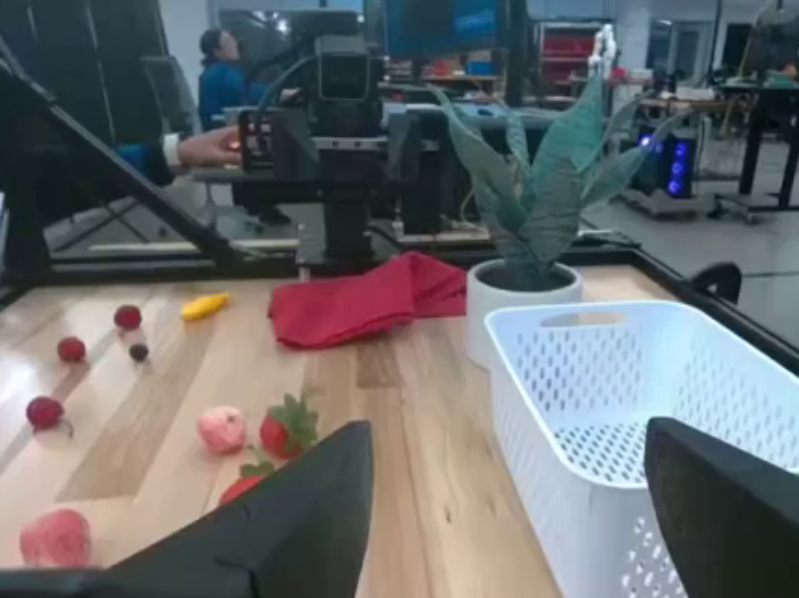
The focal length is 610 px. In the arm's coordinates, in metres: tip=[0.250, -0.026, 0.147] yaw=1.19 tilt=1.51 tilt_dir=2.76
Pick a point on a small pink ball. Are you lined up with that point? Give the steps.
Small pink ball: at (56, 537)
Spot straight below the gripper: below the image
Offset right in the image ≈ -0.197 m
Offset up in the image ≈ 0.137 m
Image right, in the arm's axes = (cos(yaw), sin(yaw)) = (cos(1.19), sin(1.19)) = (0.372, 0.928)
Image up, in the arm's axes = (-sin(yaw), cos(yaw)) = (-0.928, 0.372)
Move = offset right * image right + offset up * image up = -0.197 * (0.372, 0.928) + 0.137 * (-0.928, 0.372) = (-0.200, -0.132) m
Target = tip + move = (0.250, -0.026) + (-0.200, -0.132) = (0.050, -0.158) m
Length of the move = sqrt((-0.200)^2 + (-0.132)^2) = 0.240 m
Lined up (within 0.02 m)? 0.240 >= 0.02, so no
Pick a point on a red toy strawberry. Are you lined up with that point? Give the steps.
Red toy strawberry: at (288, 433)
Spot straight below the gripper: below the image
Offset right in the image ≈ -0.108 m
Offset up in the image ≈ 0.239 m
Image right, in the arm's axes = (cos(yaw), sin(yaw)) = (cos(1.19), sin(1.19)) = (0.372, 0.928)
Image up, in the arm's axes = (-sin(yaw), cos(yaw)) = (-0.928, 0.372)
Move = offset right * image right + offset up * image up = -0.108 * (0.372, 0.928) + 0.239 * (-0.928, 0.372) = (-0.262, -0.011) m
Target = tip + move = (0.250, -0.026) + (-0.262, -0.011) = (-0.012, -0.037) m
Length of the move = sqrt((-0.262)^2 + (-0.011)^2) = 0.262 m
Lined up (within 0.02 m)? 0.262 >= 0.02, so no
